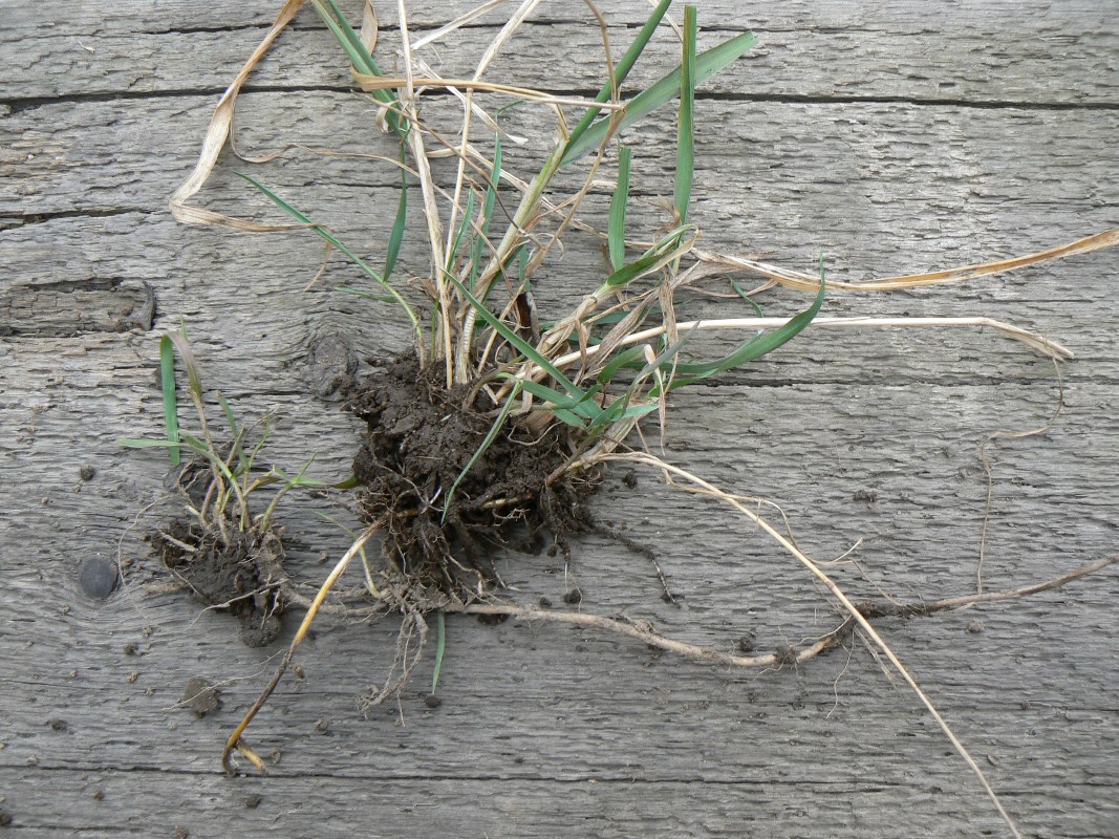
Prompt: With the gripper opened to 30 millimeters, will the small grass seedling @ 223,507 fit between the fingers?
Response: No.

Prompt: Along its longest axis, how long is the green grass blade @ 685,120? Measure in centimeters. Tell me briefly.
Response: Physically, the green grass blade @ 685,120 is about 5.3 centimeters in length.

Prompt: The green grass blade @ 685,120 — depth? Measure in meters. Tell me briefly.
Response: In camera coordinates, the green grass blade @ 685,120 has a depth of 0.228 meters.

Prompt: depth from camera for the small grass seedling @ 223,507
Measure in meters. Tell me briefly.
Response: The small grass seedling @ 223,507 sits 0.254 meters from the camera.

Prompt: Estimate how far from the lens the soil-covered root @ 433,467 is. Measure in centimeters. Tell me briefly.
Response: The soil-covered root @ 433,467 appears at a camera distance of 24.1 centimeters.

